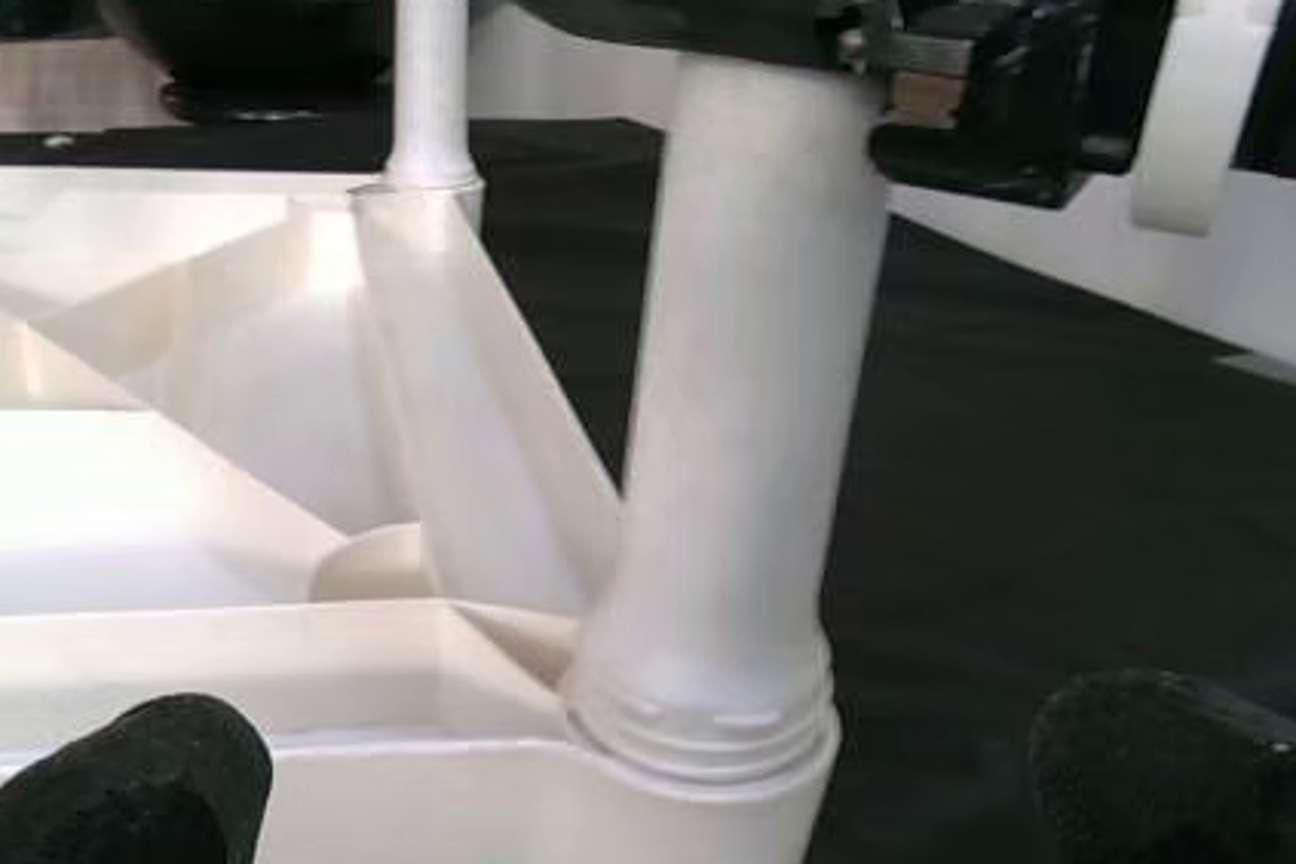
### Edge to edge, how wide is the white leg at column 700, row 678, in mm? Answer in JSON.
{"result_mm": 40}

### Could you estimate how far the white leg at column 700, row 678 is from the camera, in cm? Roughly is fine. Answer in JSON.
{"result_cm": 26}

